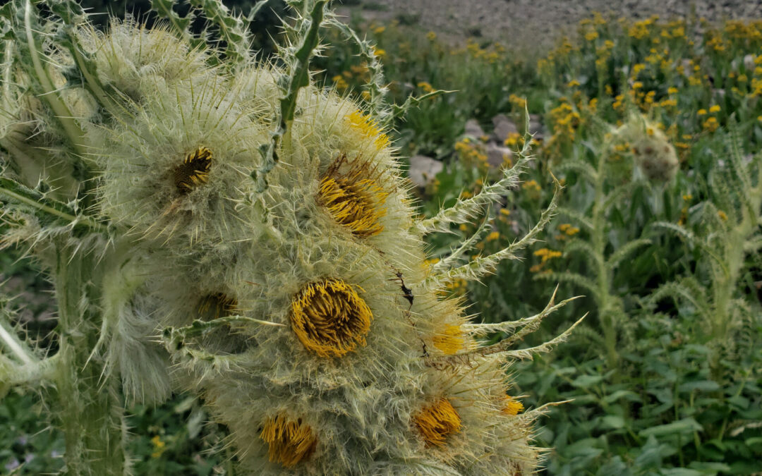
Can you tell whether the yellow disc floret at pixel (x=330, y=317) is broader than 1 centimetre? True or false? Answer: True.
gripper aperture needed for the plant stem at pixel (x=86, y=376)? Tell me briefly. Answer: It's about 1.6 centimetres across.
